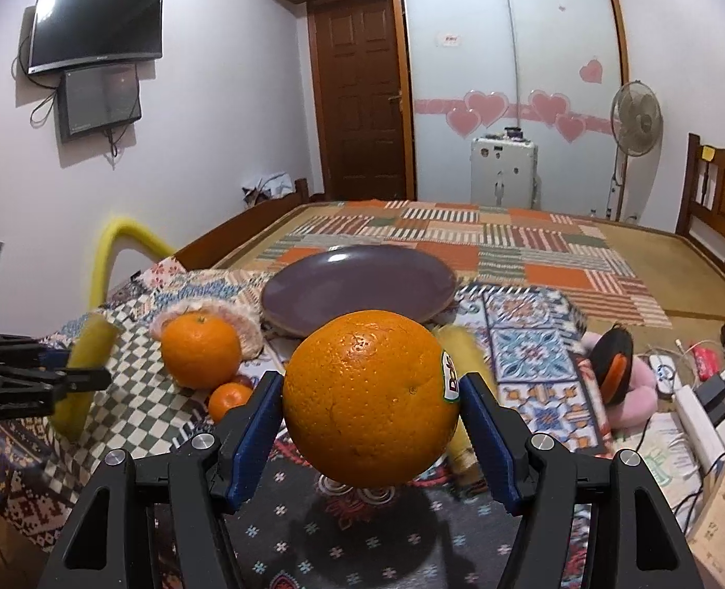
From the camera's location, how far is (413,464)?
9.4 centimetres

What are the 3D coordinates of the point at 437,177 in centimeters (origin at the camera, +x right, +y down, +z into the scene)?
(50.1, -79.1, 204.0)

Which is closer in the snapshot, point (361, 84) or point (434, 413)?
point (434, 413)

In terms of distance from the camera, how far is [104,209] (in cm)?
99.6

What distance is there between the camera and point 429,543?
0.397ft

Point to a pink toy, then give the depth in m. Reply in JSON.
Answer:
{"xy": [634, 407], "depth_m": 0.299}

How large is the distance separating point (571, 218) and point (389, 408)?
1381mm

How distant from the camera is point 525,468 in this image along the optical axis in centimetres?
6.4

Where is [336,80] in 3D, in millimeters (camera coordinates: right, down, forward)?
(-240, -1887, 2374)

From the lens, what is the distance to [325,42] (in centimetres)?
220.5

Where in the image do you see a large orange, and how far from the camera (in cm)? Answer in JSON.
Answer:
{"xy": [372, 397], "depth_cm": 9.2}

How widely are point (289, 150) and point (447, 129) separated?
51.24 inches

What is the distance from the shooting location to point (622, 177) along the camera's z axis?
1.361m

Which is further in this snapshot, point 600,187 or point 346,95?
point 346,95

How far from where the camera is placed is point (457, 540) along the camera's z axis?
120 millimetres

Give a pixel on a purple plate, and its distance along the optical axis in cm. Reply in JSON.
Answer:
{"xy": [359, 288], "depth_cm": 34.1}

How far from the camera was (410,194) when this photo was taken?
2.138 meters

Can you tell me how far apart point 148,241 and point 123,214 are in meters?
0.188

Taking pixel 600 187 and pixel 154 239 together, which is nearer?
pixel 154 239

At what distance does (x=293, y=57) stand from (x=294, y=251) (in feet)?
7.721

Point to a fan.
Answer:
[634, 121]
